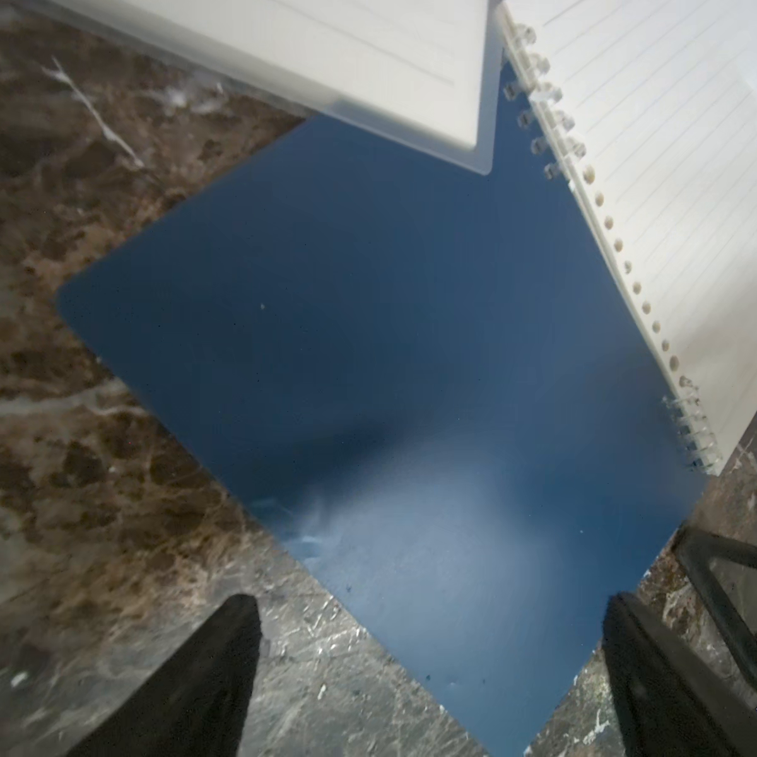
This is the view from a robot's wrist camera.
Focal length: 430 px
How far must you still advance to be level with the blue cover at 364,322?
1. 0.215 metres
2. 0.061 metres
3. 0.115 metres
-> 2. 0.061 metres
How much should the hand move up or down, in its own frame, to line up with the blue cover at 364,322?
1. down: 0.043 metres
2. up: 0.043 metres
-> 2. up: 0.043 metres
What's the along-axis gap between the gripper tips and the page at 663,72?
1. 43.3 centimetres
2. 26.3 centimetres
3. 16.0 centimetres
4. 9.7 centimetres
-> 3. 16.0 centimetres
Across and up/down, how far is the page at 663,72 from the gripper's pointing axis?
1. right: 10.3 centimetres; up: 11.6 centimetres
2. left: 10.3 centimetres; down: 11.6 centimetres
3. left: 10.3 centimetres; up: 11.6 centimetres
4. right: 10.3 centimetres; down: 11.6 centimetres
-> 1. right: 10.3 centimetres; up: 11.6 centimetres
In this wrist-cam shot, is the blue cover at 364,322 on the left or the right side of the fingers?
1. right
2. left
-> 2. left
